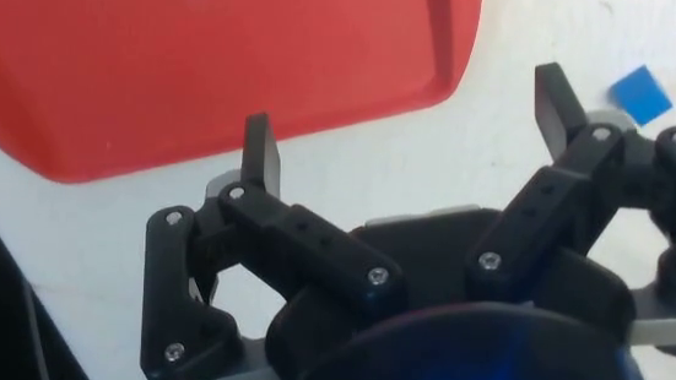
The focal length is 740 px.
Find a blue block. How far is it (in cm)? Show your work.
Position in the image: (638, 93)
Endpoints: (625, 76), (653, 118)
Apparent span = sqrt((653 - 625)^2 + (118 - 76)^2) = 50 px
Actual span ≈ 4.0 cm
Depth = focal length * actual span / apparent span = 740 * 4.0 / 50 = 59.2 cm
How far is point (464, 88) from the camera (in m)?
0.595
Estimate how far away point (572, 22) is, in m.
0.556
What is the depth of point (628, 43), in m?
0.570
